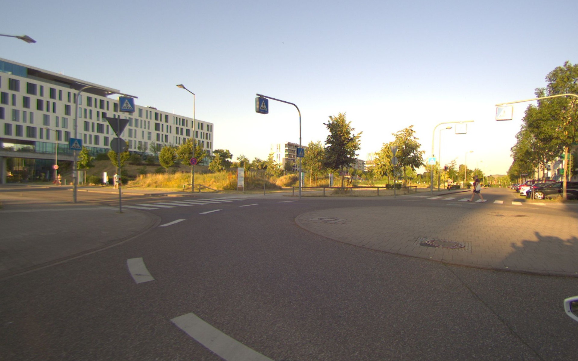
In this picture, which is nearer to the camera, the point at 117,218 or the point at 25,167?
the point at 117,218

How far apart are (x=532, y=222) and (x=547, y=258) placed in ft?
18.0

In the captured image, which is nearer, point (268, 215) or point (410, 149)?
point (268, 215)

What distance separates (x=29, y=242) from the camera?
21.8ft

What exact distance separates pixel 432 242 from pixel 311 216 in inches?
200

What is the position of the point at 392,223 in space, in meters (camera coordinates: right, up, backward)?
(3.32, -1.27, -9.75)

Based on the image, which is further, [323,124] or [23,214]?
[323,124]

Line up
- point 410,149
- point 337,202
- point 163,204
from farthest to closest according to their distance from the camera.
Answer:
point 410,149 > point 337,202 > point 163,204

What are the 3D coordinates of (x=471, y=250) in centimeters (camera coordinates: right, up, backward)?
(384, -139, -633)

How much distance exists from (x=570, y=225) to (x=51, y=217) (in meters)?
17.4

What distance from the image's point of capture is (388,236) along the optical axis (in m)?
7.60

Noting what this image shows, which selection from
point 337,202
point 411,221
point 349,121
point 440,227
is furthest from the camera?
point 349,121

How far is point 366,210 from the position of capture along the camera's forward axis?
534 inches

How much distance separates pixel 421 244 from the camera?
6.70m

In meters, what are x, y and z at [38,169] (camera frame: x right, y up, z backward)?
(-64.55, 3.31, -75.66)

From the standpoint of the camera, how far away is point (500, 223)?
31.9ft

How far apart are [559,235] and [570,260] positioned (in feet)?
9.81

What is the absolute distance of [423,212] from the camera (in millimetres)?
12639

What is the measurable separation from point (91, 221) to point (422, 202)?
1654cm

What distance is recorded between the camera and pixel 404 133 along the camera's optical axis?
3078 centimetres

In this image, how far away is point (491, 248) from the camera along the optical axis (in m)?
6.53

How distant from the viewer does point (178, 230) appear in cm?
845

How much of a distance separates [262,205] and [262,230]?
6.86 meters
